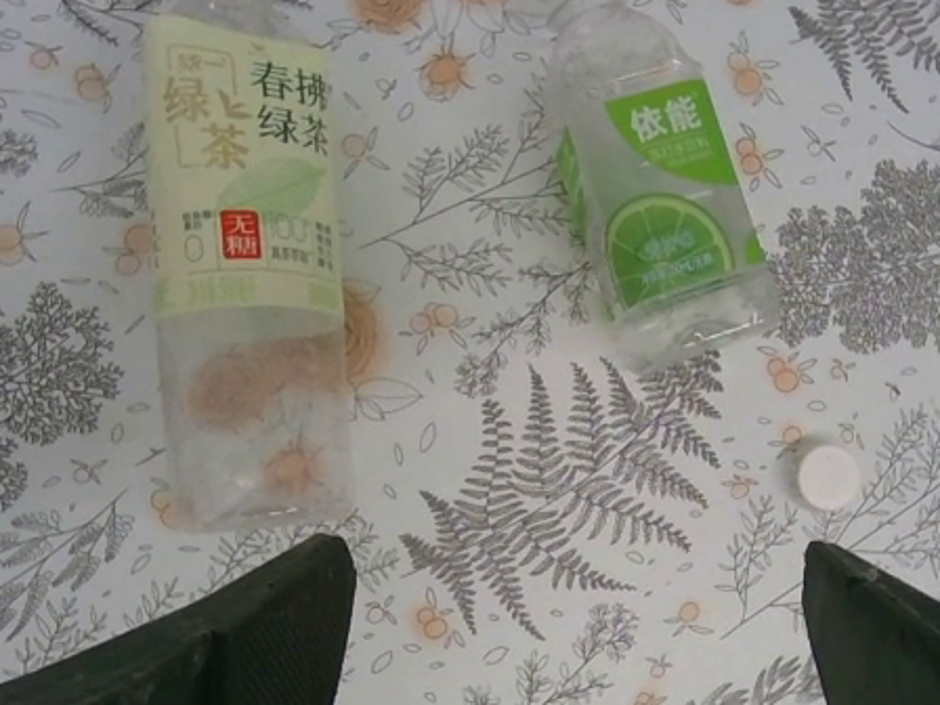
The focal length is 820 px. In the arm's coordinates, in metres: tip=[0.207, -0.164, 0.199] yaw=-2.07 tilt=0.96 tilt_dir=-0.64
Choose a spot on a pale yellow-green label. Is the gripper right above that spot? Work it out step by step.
Pale yellow-green label: at (242, 181)
Going straight down, the gripper lands at: (487, 533)
Offset right in the image: about -0.087 m
Offset up in the image: about 0.116 m
Image right, in the arm's axes = (cos(yaw), sin(yaw)) = (cos(-2.07), sin(-2.07)) = (-0.479, -0.878)
Image up, in the arm's axes = (-sin(yaw), cos(yaw)) = (0.878, -0.479)
Move = offset right * image right + offset up * image up = -0.087 * (-0.479, -0.878) + 0.116 * (0.878, -0.479) = (0.144, 0.021) m
Target = tip + move = (0.207, -0.164) + (0.144, 0.021) = (0.351, -0.143) m
Length of the move = sqrt(0.144^2 + 0.021^2) = 0.146 m
Lined up (within 0.02 m)? 0.146 >= 0.02, so no
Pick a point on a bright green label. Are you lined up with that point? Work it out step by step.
Bright green label: at (670, 124)
Going straight down, the gripper lands at: (487, 533)
Offset right in the image: about 0.060 m
Offset up in the image: about 0.148 m
Image right, in the arm's axes = (cos(yaw), sin(yaw)) = (cos(-2.07), sin(-2.07)) = (-0.479, -0.878)
Image up, in the arm's axes = (-sin(yaw), cos(yaw)) = (0.878, -0.479)
Move = offset right * image right + offset up * image up = 0.060 * (-0.479, -0.878) + 0.148 * (0.878, -0.479) = (0.101, -0.124) m
Target = tip + move = (0.207, -0.164) + (0.101, -0.124) = (0.308, -0.288) m
Length of the move = sqrt(0.101^2 + (-0.124)^2) = 0.160 m
Lined up (within 0.02 m)? 0.160 >= 0.02, so no
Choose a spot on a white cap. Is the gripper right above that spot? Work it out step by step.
White cap: at (829, 471)
Going straight down, the gripper lands at: (487, 533)
Offset right in the image: about 0.144 m
Offset up in the image: about 0.026 m
Image right, in the arm's axes = (cos(yaw), sin(yaw)) = (cos(-2.07), sin(-2.07)) = (-0.479, -0.878)
Image up, in the arm's axes = (-sin(yaw), cos(yaw)) = (0.878, -0.479)
Move = offset right * image right + offset up * image up = 0.144 * (-0.479, -0.878) + 0.026 * (0.878, -0.479) = (-0.046, -0.139) m
Target = tip + move = (0.207, -0.164) + (-0.046, -0.139) = (0.161, -0.303) m
Length of the move = sqrt((-0.046)^2 + (-0.139)^2) = 0.146 m
Lined up (within 0.02 m)? 0.146 >= 0.02, so no
